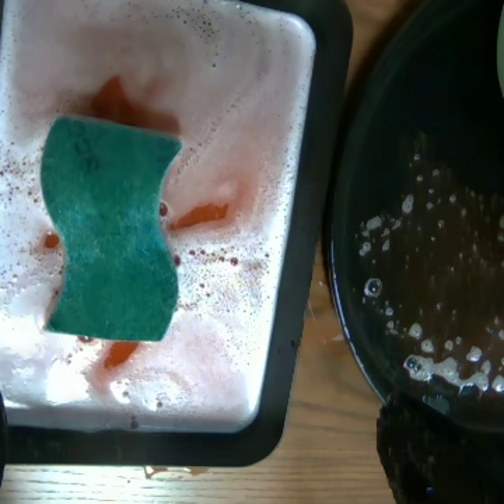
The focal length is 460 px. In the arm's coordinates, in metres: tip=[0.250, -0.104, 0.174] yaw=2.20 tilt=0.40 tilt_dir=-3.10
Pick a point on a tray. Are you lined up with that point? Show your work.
Tray: pixel (276, 336)
Going straight down, the gripper lands at: (127, 277)
Offset right in the image ≈ 0.093 m
Offset up in the image ≈ -0.042 m
Image right, in the arm's axes = (cos(yaw), sin(yaw)) = (cos(2.20), sin(2.20)) = (-0.589, 0.808)
Image up, in the arm's axes = (-sin(yaw), cos(yaw)) = (-0.808, -0.589)
Move = offset right · image right + offset up · image up = 0.093 · (-0.589, 0.808) + (-0.042) · (-0.808, -0.589) = (-0.021, 0.100) m
New position = tip + move = (0.250, -0.104) + (-0.021, 0.100) = (0.229, -0.004) m
Distance to move = √((-0.021)² + 0.100²) = 0.102 m
Lined up (within 0.02 m)? 0.102 ≥ 0.02, so no
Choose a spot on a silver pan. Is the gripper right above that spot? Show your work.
Silver pan: pixel (331, 140)
Going straight down, the gripper lands at: (127, 277)
Offset right in the image ≈ 0.125 m
Offset up in the image ≈ 0.078 m
Image right, in the arm's axes = (cos(yaw), sin(yaw)) = (cos(2.20), sin(2.20)) = (-0.589, 0.808)
Image up, in the arm's axes = (-sin(yaw), cos(yaw)) = (-0.808, -0.589)
Move = offset right · image right + offset up · image up = 0.125 · (-0.589, 0.808) + 0.078 · (-0.808, -0.589) = (-0.137, 0.055) m
New position = tip + move = (0.250, -0.104) + (-0.137, 0.055) = (0.113, -0.049) m
Distance to move = √((-0.137)² + 0.055²) = 0.148 m
Lined up (within 0.02 m)? 0.148 ≥ 0.02, so no
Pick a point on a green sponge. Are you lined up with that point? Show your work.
Green sponge: pixel (109, 231)
Going straight down, the gripper lands at: (127, 277)
Offset right in the image ≈ -0.009 m
Offset up in the image ≈ 0.025 m
Image right, in the arm's axes = (cos(yaw), sin(yaw)) = (cos(2.20), sin(2.20)) = (-0.589, 0.808)
Image up, in the arm's axes = (-sin(yaw), cos(yaw)) = (-0.808, -0.589)
Move = offset right · image right + offset up · image up = -0.009 · (-0.589, 0.808) + 0.025 · (-0.808, -0.589) = (-0.015, -0.022) m
New position = tip + move = (0.250, -0.104) + (-0.015, -0.022) = (0.235, -0.126) m
Distance to move = √((-0.015)² + (-0.022)²) = 0.027 m
Lined up (within 0.02 m)? 0.027 ≥ 0.02, so no
